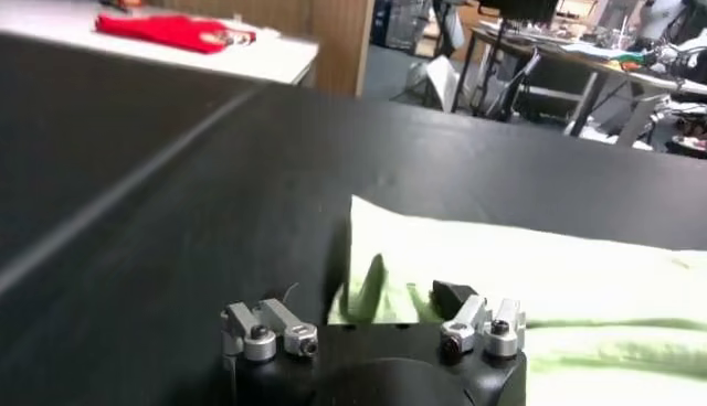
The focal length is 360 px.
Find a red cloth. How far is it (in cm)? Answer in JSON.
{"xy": [178, 31], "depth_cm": 74.4}
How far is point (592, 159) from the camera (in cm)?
52.7
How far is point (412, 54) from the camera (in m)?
5.75
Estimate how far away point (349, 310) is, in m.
0.21
